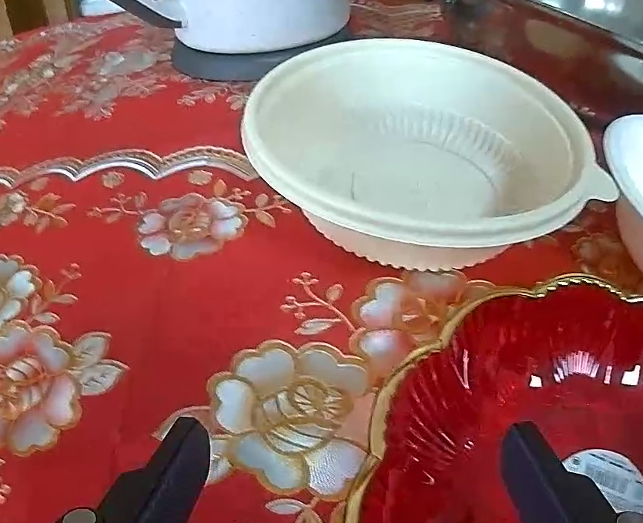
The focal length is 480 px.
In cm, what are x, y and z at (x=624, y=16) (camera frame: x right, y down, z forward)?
(25.6, -22.4, 31.4)

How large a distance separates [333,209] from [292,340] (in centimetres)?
5.0

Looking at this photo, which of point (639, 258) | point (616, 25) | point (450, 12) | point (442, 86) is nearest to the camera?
point (639, 258)

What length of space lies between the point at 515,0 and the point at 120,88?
260mm

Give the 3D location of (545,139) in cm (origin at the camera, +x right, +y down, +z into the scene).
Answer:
(10.0, -5.8, 19.4)

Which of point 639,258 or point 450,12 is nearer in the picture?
point 639,258

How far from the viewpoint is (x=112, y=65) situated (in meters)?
0.332

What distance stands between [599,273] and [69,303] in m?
0.229

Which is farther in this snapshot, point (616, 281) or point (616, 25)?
point (616, 25)

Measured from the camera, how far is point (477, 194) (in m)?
0.216

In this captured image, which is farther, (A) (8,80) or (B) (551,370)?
(A) (8,80)

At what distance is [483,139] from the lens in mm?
228

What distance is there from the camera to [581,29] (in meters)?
0.203

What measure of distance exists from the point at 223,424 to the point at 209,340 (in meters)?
0.033

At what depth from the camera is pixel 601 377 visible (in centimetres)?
14.4

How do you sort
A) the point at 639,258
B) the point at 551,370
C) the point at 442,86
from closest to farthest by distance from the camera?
the point at 551,370
the point at 639,258
the point at 442,86

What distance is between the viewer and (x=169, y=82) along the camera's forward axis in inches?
11.85

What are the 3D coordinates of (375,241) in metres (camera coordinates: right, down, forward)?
(0.019, -0.007, 0.165)

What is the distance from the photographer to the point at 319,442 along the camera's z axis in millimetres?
140

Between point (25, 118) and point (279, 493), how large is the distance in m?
0.312

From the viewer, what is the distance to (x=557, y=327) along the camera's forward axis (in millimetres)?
146

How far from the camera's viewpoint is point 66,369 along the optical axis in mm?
157
